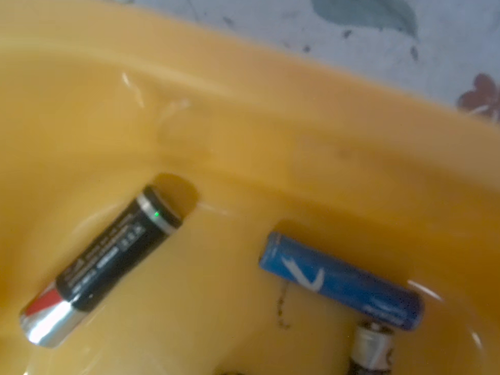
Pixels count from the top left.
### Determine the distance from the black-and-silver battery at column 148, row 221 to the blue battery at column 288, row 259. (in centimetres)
4

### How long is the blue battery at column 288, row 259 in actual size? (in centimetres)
4

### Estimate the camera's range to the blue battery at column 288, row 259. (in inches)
4

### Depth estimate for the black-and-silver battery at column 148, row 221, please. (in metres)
0.09

